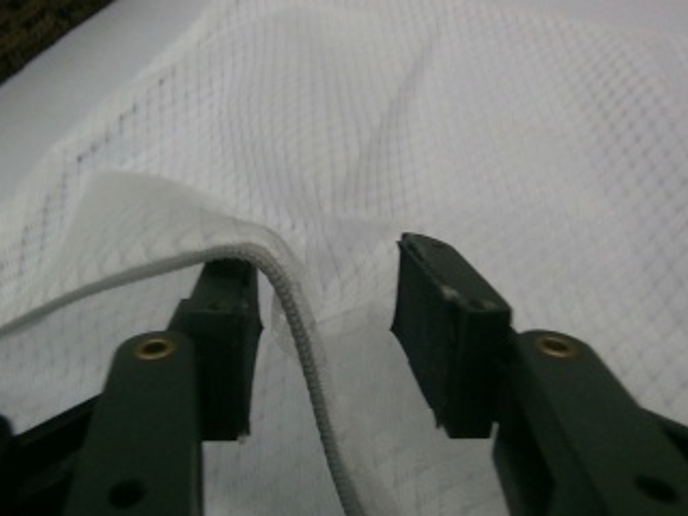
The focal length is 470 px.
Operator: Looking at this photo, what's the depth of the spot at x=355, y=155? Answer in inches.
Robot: I'd estimate 8.2 in.
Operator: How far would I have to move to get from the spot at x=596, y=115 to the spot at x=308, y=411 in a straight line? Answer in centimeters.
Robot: approx 18.3 cm
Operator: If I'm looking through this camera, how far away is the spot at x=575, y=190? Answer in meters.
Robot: 0.196 m.
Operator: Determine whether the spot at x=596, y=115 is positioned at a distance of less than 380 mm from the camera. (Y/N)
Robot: Y.
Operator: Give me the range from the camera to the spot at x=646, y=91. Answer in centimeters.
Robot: Looks like 22.6 cm.
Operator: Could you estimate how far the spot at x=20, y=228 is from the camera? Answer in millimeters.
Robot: It's roughly 183 mm from the lens.
